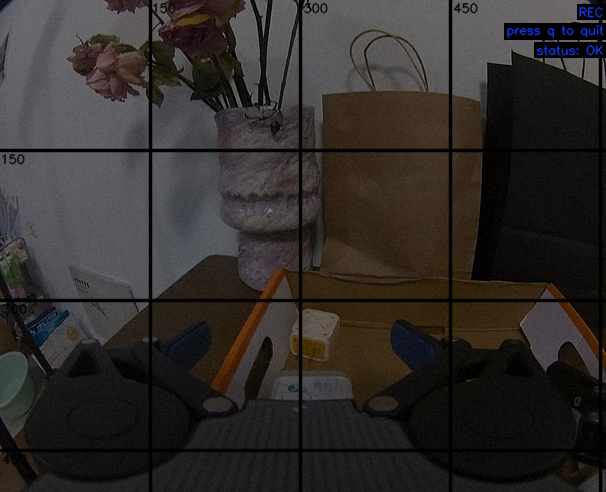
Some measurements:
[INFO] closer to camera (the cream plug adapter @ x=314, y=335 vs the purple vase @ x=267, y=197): the cream plug adapter
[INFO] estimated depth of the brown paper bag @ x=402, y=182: 315 millimeters
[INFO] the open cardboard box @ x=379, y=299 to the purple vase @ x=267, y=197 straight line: 167 millimeters
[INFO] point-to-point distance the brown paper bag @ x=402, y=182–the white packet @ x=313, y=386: 247 millimeters
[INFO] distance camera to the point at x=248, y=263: 379 millimeters
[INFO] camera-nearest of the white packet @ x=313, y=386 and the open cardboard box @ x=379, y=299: the white packet
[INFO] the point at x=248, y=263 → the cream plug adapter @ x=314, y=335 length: 162 millimeters
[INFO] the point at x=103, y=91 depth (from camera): 207 millimeters
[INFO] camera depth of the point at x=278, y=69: 354 millimeters
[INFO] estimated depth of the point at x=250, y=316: 223 millimeters
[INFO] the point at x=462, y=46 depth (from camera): 260 millimeters
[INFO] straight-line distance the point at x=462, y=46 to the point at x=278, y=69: 270 millimeters
